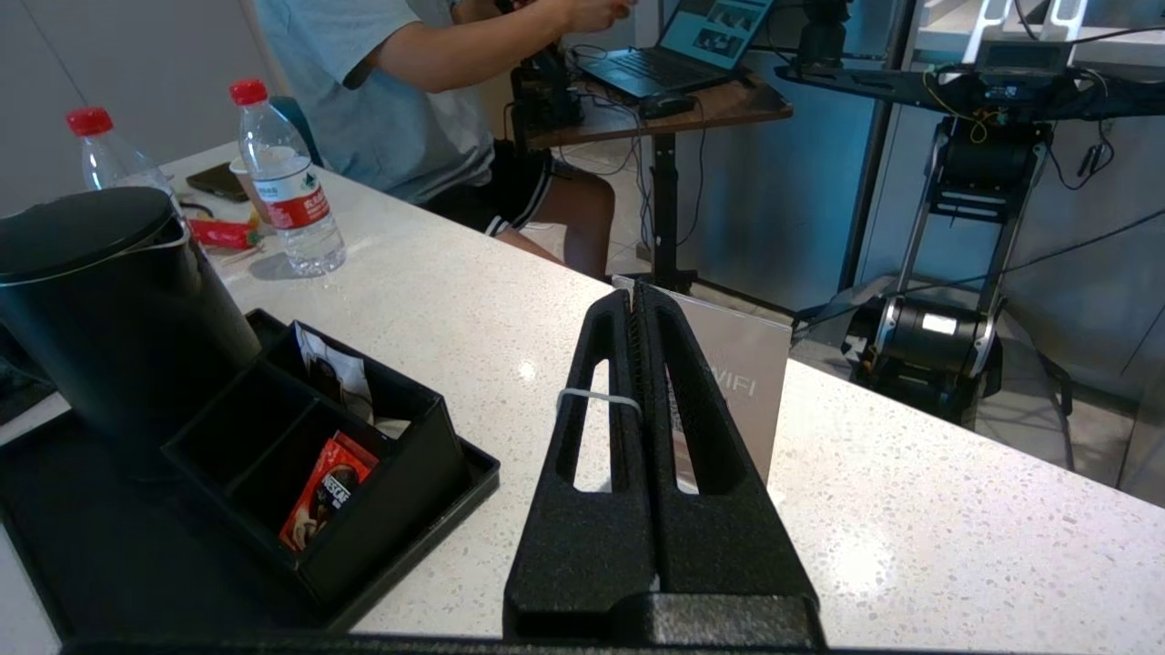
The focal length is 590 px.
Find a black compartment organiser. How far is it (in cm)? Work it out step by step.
Pixel: (151, 560)
Endpoints: (46, 606), (438, 395)
Span in the image = √((438 - 46)² + (606 - 395)²) = 445 px
Actual span ≈ 28.4 cm
Depth = focal length · actual span / span in the image = 590 · 28.4 / 445 = 37.7 cm
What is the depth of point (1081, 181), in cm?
110.1
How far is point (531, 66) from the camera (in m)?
1.118
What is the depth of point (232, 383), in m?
0.412
